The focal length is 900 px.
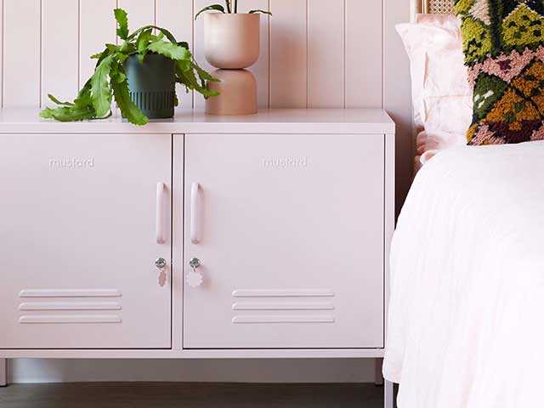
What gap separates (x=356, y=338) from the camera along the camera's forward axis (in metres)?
2.13

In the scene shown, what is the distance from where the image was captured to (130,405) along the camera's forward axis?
238cm

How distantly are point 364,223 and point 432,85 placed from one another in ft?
1.32

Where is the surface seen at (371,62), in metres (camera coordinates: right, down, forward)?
(0.28, -0.39, 2.51)

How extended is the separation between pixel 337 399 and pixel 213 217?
2.21 feet

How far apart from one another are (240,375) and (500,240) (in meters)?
1.47

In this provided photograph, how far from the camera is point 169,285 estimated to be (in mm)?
2109

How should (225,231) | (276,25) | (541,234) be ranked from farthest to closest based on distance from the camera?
(276,25)
(225,231)
(541,234)

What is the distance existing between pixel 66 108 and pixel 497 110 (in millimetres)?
981

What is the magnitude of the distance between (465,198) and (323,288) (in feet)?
2.22

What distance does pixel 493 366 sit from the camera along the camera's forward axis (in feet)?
3.49

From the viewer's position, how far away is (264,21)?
249 cm

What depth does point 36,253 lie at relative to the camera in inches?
82.5

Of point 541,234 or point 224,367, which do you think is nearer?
point 541,234

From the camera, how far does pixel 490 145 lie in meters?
1.86

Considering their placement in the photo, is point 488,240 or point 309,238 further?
point 309,238

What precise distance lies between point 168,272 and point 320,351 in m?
0.41

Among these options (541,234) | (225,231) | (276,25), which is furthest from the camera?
(276,25)

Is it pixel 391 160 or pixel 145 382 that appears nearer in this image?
pixel 391 160

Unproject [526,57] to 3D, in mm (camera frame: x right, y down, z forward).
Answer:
(561, -323, 1981)

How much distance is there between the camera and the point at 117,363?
2.55m

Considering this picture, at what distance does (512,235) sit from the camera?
1.20 m

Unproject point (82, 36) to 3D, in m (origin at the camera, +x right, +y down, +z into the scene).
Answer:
(-0.52, -0.46, 2.49)
